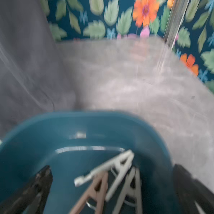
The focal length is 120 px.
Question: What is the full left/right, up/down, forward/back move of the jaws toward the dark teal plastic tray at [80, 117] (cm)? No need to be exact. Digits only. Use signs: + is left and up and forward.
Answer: (3, 1, 6)

